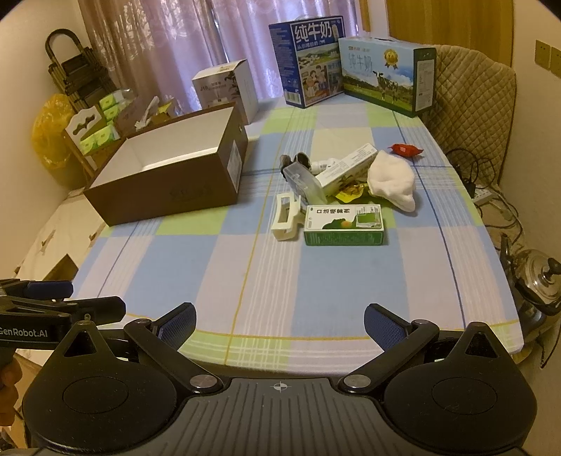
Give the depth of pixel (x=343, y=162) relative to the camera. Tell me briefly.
The distance from the camera to pixel (x=343, y=162) is 40.5 cm.
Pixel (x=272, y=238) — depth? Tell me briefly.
The range from the camera to pixel (x=272, y=238) is 39.6 cm.
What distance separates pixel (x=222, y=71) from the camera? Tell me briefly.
The depth at pixel (x=222, y=71) is 56.0 cm.
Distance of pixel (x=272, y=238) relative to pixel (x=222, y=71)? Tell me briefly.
The distance separating pixel (x=222, y=71) and pixel (x=272, y=238) is roughly 48.2 cm.
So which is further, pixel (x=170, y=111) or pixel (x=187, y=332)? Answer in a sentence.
Of pixel (x=170, y=111) and pixel (x=187, y=332), the one sitting further away is pixel (x=170, y=111).
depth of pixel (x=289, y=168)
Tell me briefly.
The depth at pixel (x=289, y=168) is 42.3 cm.
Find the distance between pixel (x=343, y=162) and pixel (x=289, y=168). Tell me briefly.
Pixel (x=343, y=162) and pixel (x=289, y=168) sit about 9.1 cm from each other.
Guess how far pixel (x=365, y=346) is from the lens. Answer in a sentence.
Seen from the camera, pixel (x=365, y=346) lies at a depth of 26.2 cm.
